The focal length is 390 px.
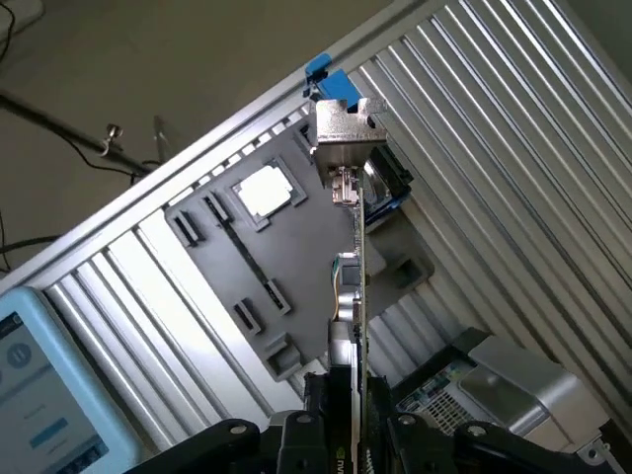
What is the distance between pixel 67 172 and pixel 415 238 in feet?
4.209

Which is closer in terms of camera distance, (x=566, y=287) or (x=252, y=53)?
(x=566, y=287)

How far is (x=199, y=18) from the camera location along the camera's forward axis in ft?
4.289

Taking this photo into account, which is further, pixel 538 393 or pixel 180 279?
pixel 180 279

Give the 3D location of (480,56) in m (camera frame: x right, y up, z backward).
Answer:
(0.186, 0.208, -0.434)

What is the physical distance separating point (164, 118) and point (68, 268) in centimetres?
99.4

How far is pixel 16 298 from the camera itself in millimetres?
371

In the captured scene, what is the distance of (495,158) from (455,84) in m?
0.094

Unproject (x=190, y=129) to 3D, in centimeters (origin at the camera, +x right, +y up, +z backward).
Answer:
(-41.0, 36.7, -127.0)

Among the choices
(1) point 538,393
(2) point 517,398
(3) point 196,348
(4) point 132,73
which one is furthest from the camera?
(4) point 132,73

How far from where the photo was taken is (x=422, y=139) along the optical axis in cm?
42.8

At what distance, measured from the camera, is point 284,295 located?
1.350 ft

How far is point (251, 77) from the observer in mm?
1289

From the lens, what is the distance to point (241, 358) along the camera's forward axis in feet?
1.352

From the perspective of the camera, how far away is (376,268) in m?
0.274

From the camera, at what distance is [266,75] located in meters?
1.289

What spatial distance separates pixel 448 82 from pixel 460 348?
0.942ft

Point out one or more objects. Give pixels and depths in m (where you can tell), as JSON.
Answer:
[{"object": "processor chip", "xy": [265, 191], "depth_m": 0.400}, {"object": "grey fixture tray", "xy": [247, 286], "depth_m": 0.410}, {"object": "gpu", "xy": [358, 296]}]
